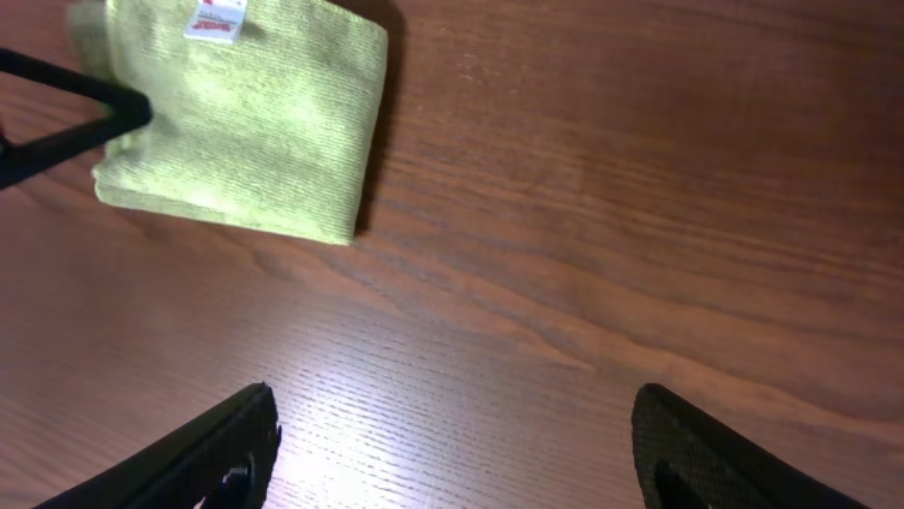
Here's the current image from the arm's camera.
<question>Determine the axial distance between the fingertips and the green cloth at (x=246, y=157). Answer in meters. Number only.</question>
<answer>0.18</answer>
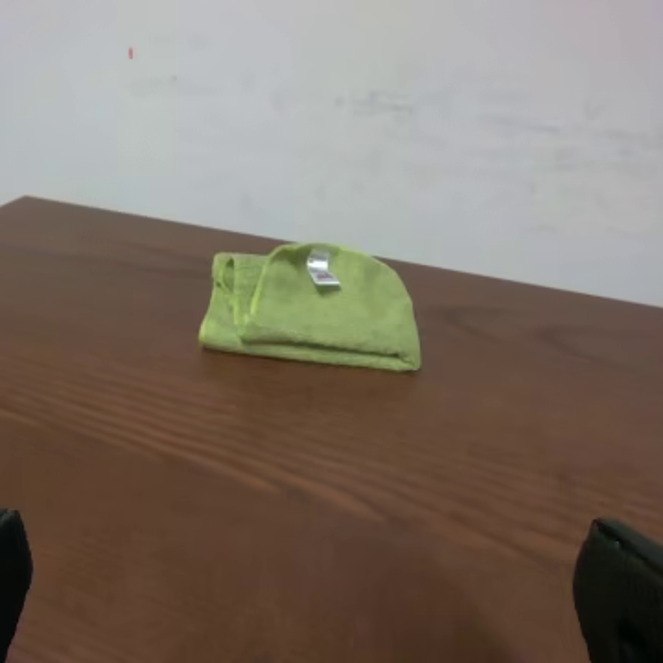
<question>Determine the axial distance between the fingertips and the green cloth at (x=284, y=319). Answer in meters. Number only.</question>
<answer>0.33</answer>
